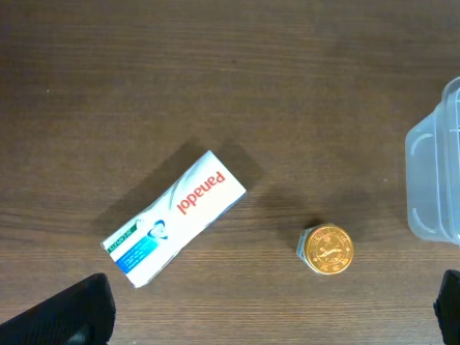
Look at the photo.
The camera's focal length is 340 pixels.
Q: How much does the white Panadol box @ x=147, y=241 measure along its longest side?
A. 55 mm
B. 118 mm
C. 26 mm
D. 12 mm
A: B
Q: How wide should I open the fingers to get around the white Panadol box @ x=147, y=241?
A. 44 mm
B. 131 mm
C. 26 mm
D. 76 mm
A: A
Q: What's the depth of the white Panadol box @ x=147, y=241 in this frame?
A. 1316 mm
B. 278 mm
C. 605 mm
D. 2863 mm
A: B
